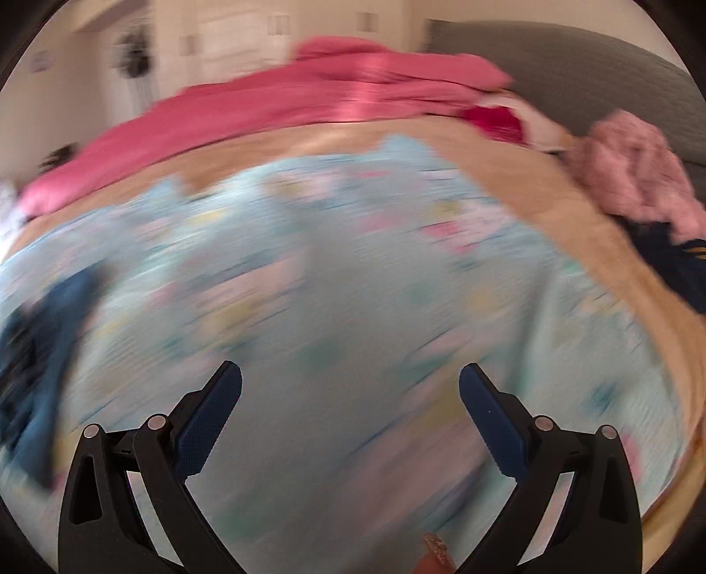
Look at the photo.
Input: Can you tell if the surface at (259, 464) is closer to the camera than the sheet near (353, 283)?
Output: yes
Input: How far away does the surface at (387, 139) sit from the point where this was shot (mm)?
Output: 398 mm
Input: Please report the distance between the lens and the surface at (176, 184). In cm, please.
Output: 28.4 cm
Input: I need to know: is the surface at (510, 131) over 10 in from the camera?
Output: yes
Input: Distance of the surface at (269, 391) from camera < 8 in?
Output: yes
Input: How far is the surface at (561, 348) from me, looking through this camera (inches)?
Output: 5.2 in
